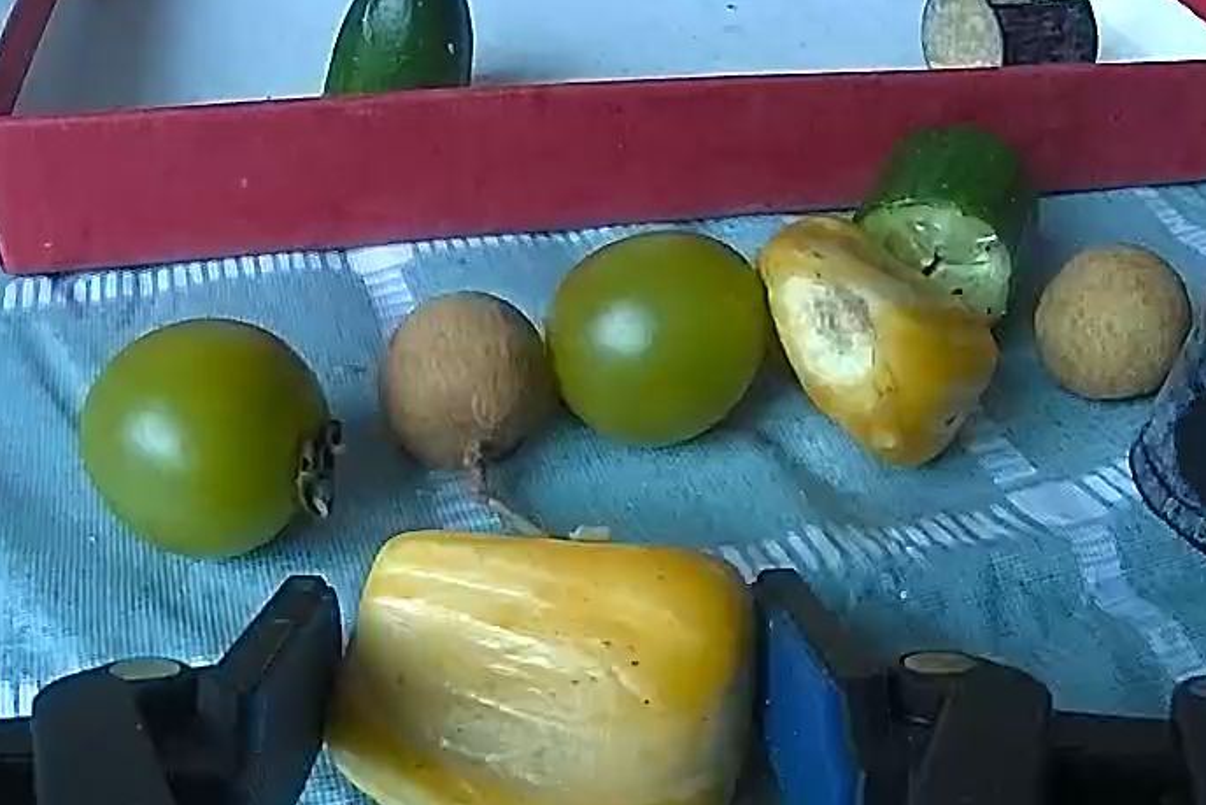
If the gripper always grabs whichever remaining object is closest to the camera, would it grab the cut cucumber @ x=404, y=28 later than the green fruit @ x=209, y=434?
yes
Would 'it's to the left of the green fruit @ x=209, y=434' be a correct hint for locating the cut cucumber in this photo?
no
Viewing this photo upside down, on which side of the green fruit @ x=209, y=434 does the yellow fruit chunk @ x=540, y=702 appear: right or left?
left
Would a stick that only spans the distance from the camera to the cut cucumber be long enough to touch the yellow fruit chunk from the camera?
yes
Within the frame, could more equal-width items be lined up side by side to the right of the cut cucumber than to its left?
yes
